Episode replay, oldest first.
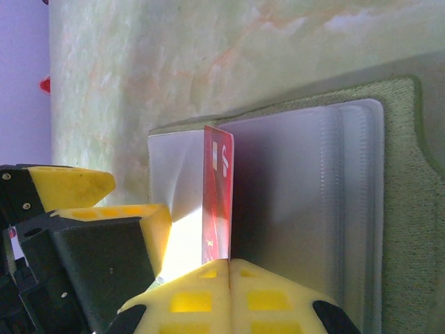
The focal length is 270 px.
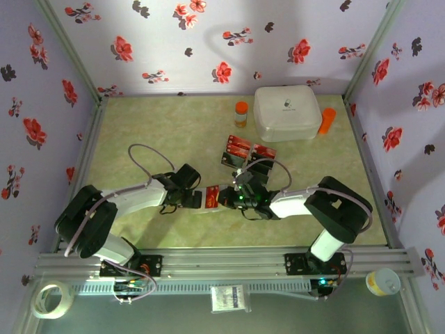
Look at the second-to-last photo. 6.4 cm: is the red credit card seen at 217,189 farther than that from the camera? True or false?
true
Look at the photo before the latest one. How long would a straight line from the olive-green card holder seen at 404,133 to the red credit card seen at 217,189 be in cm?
~6.4 cm
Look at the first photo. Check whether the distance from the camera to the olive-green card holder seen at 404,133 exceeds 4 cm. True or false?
true
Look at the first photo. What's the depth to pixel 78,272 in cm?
~11.2 cm
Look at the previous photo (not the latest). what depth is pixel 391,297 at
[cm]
~8.0 cm
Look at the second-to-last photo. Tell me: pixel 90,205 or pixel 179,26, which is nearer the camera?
pixel 179,26
